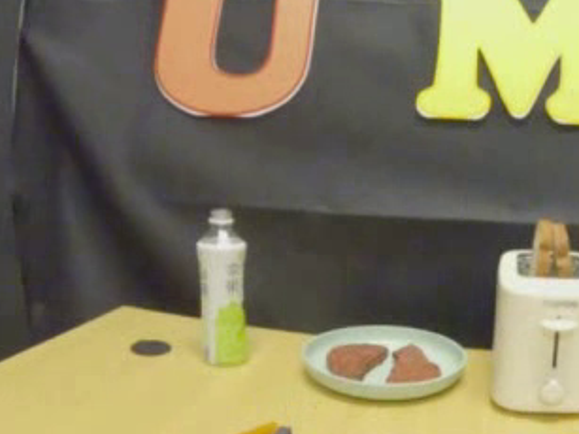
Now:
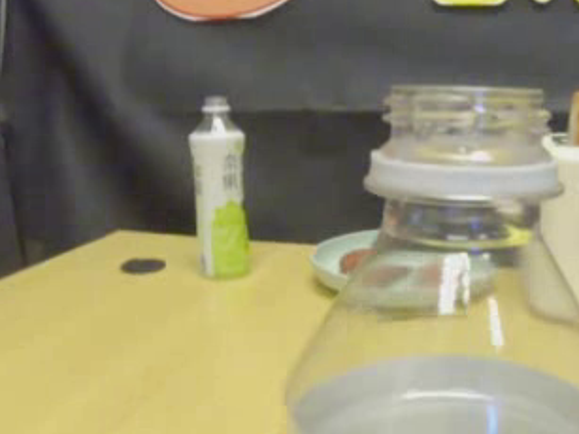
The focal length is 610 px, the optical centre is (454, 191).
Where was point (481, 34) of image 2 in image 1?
[461, 146]
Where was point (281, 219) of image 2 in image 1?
[274, 307]
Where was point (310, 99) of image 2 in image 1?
[302, 199]
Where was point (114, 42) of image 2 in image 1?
[120, 126]
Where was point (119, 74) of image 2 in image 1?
[124, 158]
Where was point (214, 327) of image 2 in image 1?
[220, 417]
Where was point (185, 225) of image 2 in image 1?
[188, 311]
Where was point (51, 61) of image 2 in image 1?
[60, 139]
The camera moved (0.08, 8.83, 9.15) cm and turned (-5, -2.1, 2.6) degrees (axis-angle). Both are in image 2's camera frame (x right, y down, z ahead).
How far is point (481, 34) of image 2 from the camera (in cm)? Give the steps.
Same point in image 1: (461, 146)
Lens distortion: too large to triangulate
Estimated depth ≈ 81.4 cm
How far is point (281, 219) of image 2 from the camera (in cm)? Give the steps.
Same point in image 1: (274, 307)
Lens distortion: too large to triangulate
Estimated depth ≈ 83.1 cm
